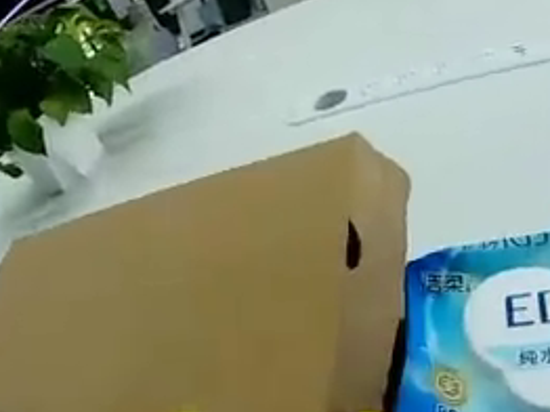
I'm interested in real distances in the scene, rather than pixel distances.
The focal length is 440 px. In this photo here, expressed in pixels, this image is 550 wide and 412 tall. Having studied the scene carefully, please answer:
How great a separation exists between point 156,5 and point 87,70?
5.277 meters

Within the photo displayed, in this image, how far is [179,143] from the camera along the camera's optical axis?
0.575 metres

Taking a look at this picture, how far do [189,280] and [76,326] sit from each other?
2.57 inches

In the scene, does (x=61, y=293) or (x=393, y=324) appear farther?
(x=61, y=293)

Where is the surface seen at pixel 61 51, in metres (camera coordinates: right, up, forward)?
(-0.300, 0.221, 0.548)

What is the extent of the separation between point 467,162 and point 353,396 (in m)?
0.227

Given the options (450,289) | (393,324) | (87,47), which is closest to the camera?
(393,324)

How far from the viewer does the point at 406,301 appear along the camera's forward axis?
0.602ft

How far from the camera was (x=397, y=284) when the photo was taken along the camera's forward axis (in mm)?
165

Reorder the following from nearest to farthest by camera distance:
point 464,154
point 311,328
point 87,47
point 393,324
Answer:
point 311,328, point 393,324, point 464,154, point 87,47

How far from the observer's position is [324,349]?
121 mm

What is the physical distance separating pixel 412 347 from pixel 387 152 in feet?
0.706

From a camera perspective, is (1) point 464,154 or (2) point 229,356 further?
(1) point 464,154

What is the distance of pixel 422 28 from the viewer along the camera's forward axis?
1.712ft

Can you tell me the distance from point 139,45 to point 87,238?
5.525 meters

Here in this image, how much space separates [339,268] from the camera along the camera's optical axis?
5.51 inches

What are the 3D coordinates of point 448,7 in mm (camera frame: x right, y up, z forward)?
(242, 282, 546)

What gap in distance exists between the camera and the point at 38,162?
0.630 meters

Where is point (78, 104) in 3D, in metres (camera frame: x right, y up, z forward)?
(-0.294, 0.155, 0.607)

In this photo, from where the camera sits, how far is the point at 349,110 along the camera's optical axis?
433 millimetres

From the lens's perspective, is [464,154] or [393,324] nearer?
[393,324]

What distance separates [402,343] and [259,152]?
31.5 cm

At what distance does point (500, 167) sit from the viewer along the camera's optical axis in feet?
0.909
